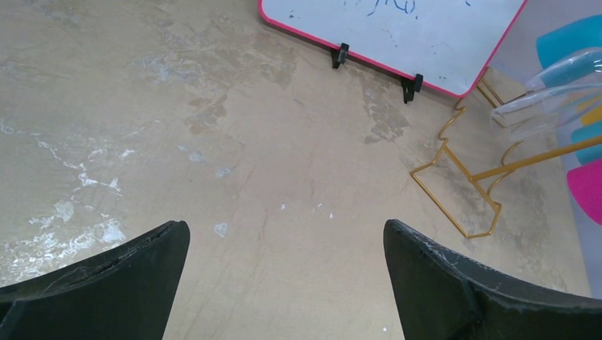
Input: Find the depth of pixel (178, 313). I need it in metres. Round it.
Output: Roughly 0.34 metres from the viewpoint.
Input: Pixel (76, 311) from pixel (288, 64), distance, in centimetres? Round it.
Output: Roughly 48 centimetres.
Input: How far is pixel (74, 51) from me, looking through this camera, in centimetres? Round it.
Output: 38 centimetres.
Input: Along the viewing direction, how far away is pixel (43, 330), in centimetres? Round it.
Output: It's 6 centimetres away.
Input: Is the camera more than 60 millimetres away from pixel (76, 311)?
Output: Yes
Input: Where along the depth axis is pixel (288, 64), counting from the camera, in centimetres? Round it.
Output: 51 centimetres from the camera.
